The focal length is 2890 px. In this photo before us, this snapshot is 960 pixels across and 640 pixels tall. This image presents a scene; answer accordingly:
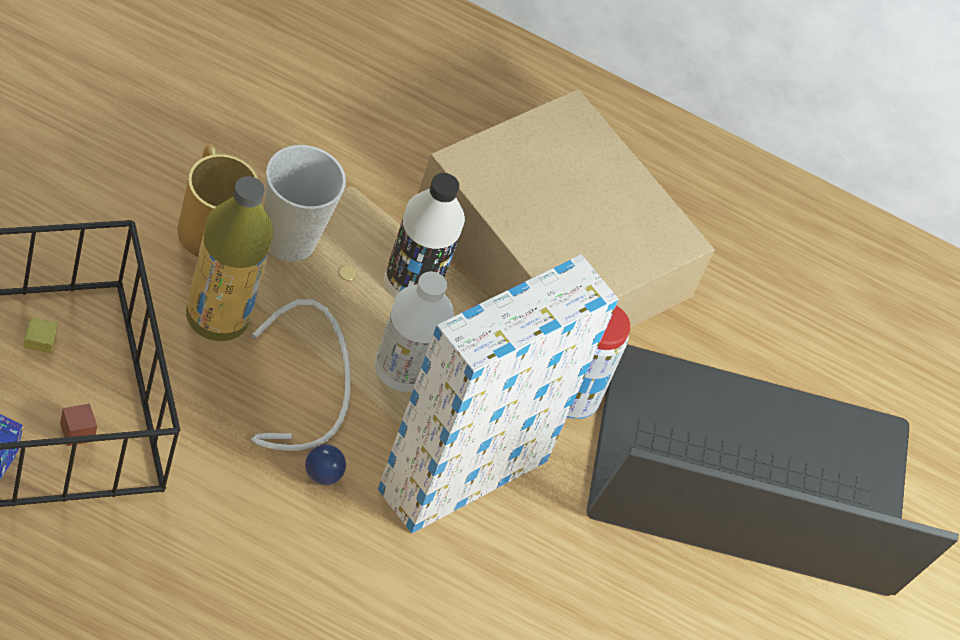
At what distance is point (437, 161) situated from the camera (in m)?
3.174

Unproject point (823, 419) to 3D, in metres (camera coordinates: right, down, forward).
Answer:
(0.379, 0.110, 3.186)

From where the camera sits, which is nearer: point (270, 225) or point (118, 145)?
point (270, 225)

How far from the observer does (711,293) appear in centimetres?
327.0

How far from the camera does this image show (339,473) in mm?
2984

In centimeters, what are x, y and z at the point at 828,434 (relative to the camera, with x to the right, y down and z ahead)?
(38.3, 12.6, 317.6)

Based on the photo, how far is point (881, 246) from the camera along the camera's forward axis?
3367 millimetres

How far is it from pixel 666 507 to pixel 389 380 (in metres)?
0.337

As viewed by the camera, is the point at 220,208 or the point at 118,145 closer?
the point at 220,208

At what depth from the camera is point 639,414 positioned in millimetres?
3135

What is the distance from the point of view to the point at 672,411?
314.7 centimetres

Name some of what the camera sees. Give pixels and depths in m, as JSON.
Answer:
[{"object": "bottle", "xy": [230, 264], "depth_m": 2.975}]

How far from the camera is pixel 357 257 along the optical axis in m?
3.189

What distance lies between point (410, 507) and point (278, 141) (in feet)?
1.679

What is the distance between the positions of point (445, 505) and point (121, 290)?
42.3 centimetres

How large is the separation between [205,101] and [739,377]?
0.678 m

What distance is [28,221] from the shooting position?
3120mm
